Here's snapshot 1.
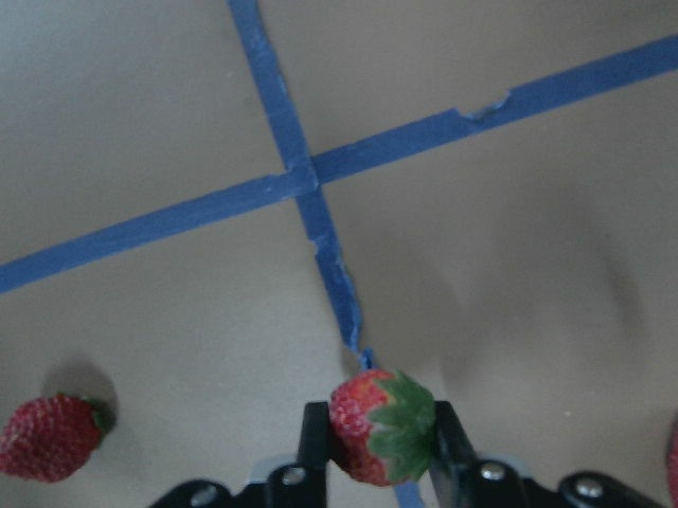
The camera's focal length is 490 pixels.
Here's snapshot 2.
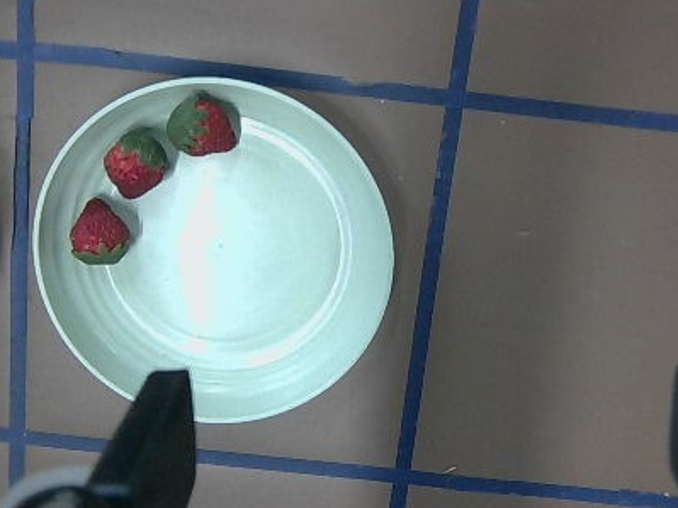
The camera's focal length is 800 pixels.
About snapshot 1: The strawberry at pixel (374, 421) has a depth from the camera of 13 cm.
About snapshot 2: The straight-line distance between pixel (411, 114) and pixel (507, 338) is 14 cm.
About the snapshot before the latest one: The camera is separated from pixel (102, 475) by 20 cm.
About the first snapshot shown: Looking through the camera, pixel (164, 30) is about 16 cm away.
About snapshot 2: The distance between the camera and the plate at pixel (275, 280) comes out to 46 cm.
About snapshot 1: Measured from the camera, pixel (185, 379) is 18 cm away.
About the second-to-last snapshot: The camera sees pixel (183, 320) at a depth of 18 cm.
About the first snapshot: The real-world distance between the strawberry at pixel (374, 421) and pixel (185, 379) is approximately 9 cm.
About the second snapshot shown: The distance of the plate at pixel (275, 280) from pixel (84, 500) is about 35 cm.
